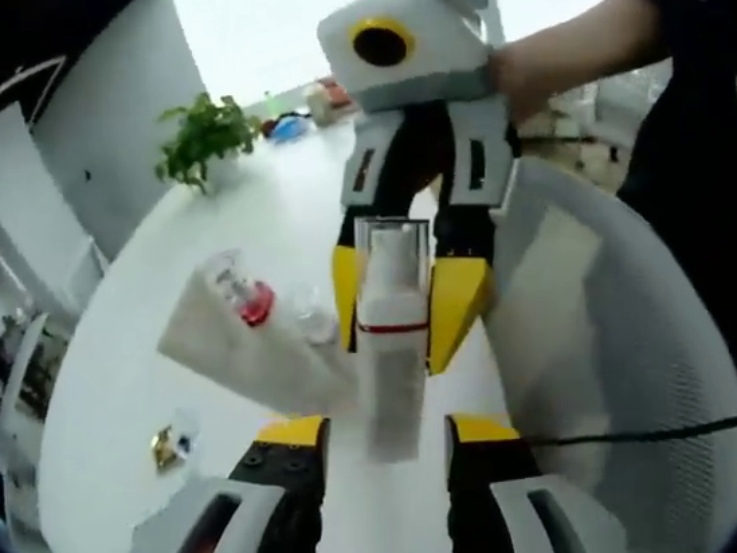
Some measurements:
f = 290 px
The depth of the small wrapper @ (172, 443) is 0.265 m.
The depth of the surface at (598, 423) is 0.179 m.
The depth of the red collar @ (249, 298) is 0.205 m.
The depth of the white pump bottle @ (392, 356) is 0.111 m.
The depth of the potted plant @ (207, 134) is 0.692 m.
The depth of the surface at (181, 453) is 0.255 m.
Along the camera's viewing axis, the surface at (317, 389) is 0.255 m out.
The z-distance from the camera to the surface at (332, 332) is 0.225 m.
